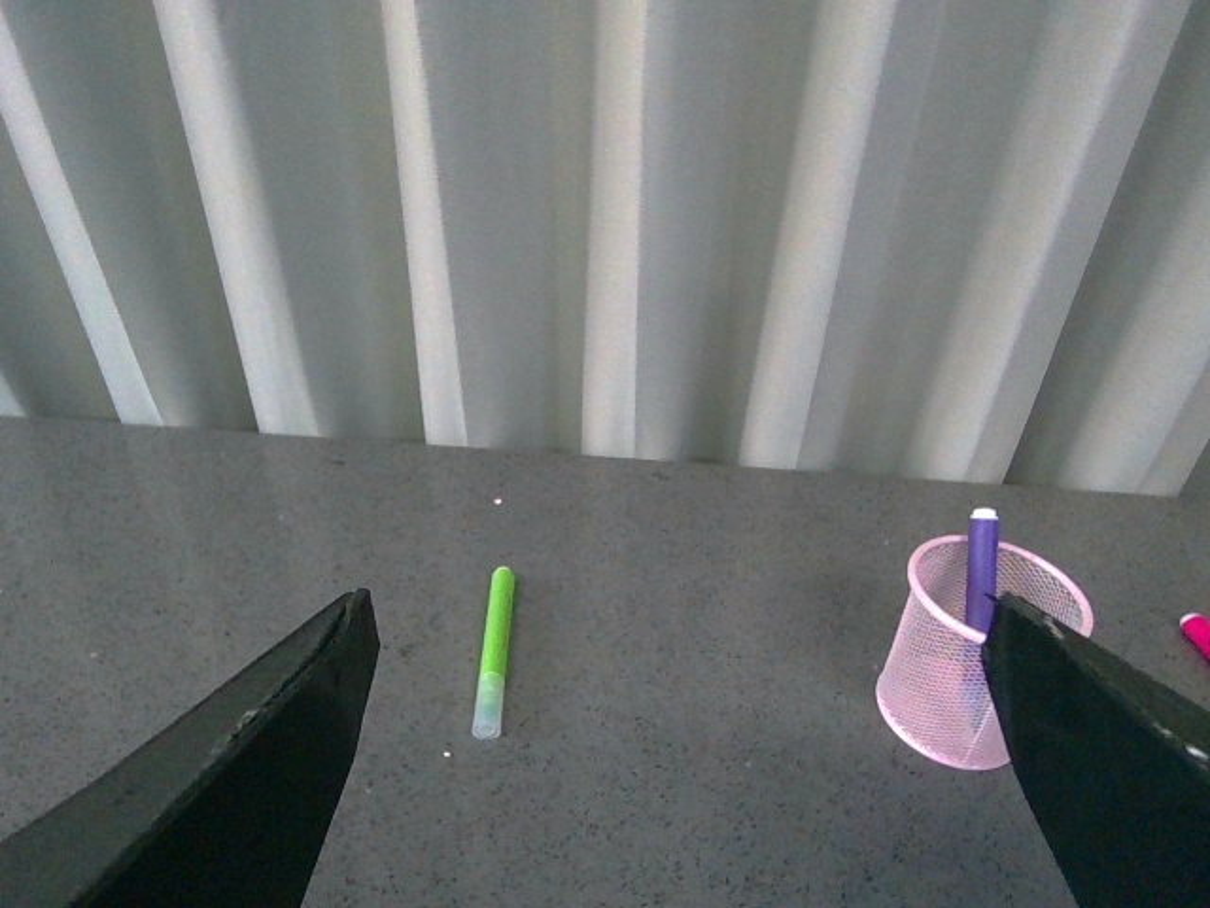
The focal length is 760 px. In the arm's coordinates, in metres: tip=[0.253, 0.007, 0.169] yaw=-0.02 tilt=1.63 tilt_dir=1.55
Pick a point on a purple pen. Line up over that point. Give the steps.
Purple pen: at (985, 524)
Going straight down, the gripper lands: below the picture
Gap right in the picture ≈ 0.205 m
Gap up in the picture ≈ 0.268 m
Picture right, in the arm's axes = (cos(yaw), sin(yaw)) = (cos(-0.02), sin(-0.02)) = (1.000, -0.020)
Picture up, in the arm's axes = (-sin(yaw), cos(yaw)) = (0.020, 1.000)
Move = gap right × picture right + gap up × picture up = 0.205 × (1.000, -0.020) + 0.268 × (0.020, 1.000) = (0.210, 0.264) m
Goal = tip + move = (0.253, 0.007) + (0.210, 0.264) = (0.463, 0.271) m
Length of the move = √(0.210² + 0.264²) = 0.337 m
Lined up already (within 0.02 m)? 0.337 ≥ 0.02, so no
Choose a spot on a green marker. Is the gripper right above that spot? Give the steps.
Green marker: at (488, 700)
Going straight down, the gripper lands: below the picture
Gap right in the picture ≈ -0.066 m
Gap up in the picture ≈ 0.240 m
Picture right, in the arm's axes = (cos(yaw), sin(yaw)) = (cos(-0.02), sin(-0.02)) = (1.000, -0.020)
Picture up, in the arm's axes = (-sin(yaw), cos(yaw)) = (0.020, 1.000)
Move = gap right × picture right + gap up × picture up = -0.066 × (1.000, -0.020) + 0.240 × (0.020, 1.000) = (-0.061, 0.241) m
Goal = tip + move = (0.253, 0.007) + (-0.061, 0.241) = (0.192, 0.248) m
Length of the move = √((-0.061)² + 0.241²) = 0.249 m
Lined up (within 0.02 m)? 0.249 ≥ 0.02, so no
